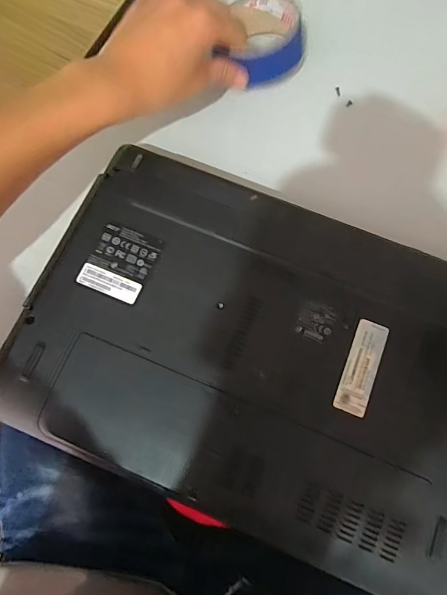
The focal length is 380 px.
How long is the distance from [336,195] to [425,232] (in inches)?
3.43

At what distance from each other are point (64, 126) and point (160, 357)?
17.5 centimetres

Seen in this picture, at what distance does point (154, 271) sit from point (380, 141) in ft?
0.824

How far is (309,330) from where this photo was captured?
28.8cm

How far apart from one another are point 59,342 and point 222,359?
123 millimetres

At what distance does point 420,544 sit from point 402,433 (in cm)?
6.9

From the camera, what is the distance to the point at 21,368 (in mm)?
295

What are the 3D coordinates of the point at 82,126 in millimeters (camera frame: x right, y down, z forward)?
(-99, -122, 275)

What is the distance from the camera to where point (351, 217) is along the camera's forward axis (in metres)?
0.343

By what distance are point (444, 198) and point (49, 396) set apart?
37.2cm

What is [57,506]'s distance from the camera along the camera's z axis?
474 mm

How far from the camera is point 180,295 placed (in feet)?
0.984

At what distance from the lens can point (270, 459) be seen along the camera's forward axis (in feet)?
0.889

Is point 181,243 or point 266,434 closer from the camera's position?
point 266,434

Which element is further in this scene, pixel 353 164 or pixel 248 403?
pixel 353 164

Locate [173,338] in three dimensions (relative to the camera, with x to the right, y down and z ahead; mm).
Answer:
(-37, 30, 293)

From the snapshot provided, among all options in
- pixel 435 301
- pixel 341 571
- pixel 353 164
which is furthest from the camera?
pixel 353 164

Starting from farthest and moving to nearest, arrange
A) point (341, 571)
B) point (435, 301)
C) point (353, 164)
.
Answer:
point (353, 164)
point (435, 301)
point (341, 571)

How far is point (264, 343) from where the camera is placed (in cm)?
28.6

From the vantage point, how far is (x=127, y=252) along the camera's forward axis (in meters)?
0.311

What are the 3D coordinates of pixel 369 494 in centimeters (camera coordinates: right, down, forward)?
(10.1, 13.5, 26.2)

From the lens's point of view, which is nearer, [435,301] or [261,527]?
[261,527]

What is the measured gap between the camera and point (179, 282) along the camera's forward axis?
0.302 meters
